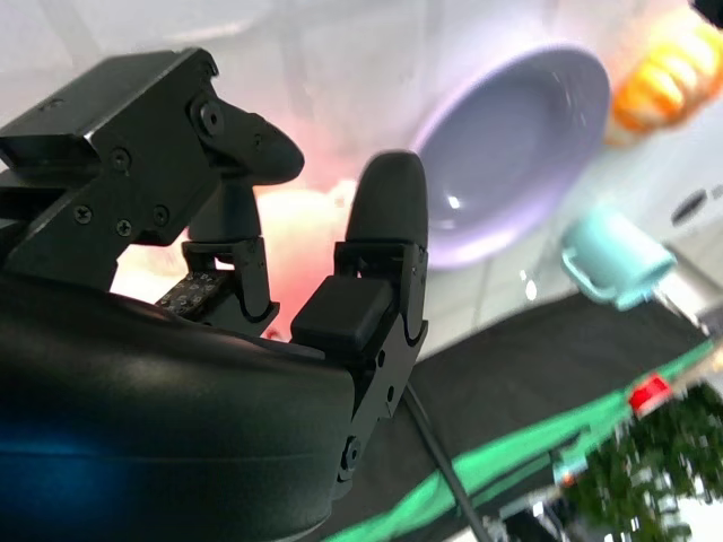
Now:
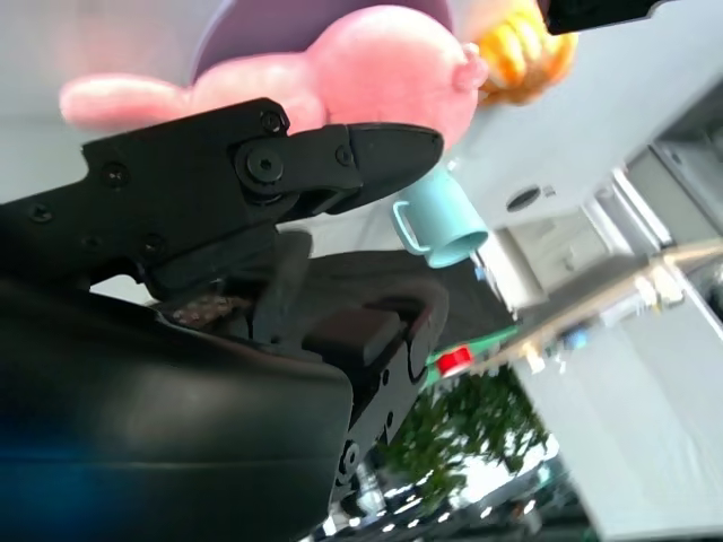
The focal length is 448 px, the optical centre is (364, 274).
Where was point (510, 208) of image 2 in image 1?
[676, 221]
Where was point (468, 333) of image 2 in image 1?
[654, 360]
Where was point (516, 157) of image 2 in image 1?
[674, 172]
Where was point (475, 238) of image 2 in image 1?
[660, 272]
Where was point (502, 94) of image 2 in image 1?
[657, 126]
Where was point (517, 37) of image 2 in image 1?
[666, 72]
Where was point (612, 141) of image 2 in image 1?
out of view
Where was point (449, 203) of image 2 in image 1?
[622, 242]
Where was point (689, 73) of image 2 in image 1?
out of view
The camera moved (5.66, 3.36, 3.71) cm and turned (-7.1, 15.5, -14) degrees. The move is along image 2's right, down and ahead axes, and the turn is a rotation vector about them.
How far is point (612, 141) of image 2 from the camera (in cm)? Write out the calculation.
Match in image 1: out of view, so can't triangulate
Depth ≈ 67.8 cm
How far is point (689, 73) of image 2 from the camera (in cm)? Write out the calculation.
Match in image 1: out of view, so can't triangulate
Depth ≈ 58.5 cm
